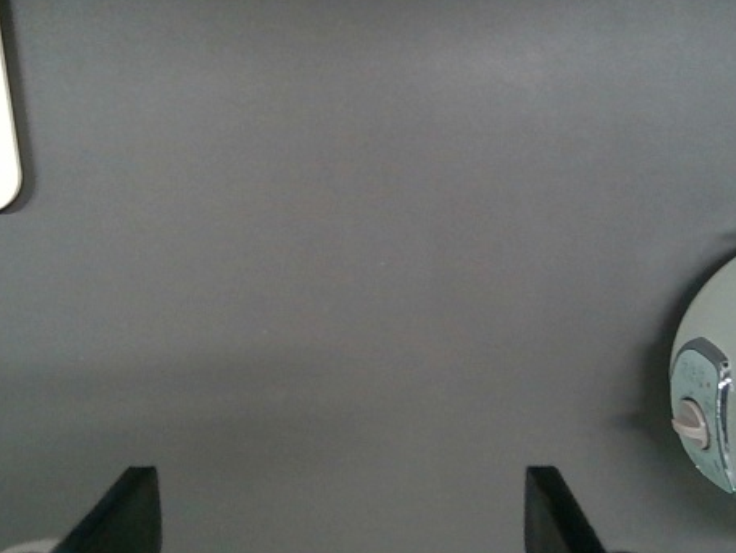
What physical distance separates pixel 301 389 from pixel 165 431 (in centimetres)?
13.9

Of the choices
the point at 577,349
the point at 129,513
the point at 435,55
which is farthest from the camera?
the point at 577,349

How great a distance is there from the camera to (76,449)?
602 millimetres

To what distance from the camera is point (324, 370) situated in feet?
1.904

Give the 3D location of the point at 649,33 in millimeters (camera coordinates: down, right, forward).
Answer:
(-205, 238, 518)

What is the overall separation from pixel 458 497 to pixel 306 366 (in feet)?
0.632

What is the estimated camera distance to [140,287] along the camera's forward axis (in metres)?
0.573

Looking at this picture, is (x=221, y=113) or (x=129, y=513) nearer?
(x=129, y=513)

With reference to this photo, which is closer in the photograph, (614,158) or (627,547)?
(614,158)

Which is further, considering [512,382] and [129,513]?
[512,382]

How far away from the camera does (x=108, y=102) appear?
54.5 cm

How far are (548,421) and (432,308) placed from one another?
0.153 meters

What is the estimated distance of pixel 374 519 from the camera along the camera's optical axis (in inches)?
23.82

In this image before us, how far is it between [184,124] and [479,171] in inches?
10.31

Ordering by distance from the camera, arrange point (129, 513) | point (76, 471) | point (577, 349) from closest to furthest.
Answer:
point (129, 513)
point (577, 349)
point (76, 471)

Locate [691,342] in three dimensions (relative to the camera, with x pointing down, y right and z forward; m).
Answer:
(0.054, 0.262, 0.502)

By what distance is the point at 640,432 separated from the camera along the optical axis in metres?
0.580

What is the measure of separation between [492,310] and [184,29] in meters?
0.365

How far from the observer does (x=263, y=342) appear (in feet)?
1.895

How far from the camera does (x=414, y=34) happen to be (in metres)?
0.525

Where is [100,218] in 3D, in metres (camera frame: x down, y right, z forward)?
(-0.052, -0.242, 0.563)

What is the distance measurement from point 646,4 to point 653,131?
0.105 meters

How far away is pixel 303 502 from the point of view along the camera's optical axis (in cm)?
60.5
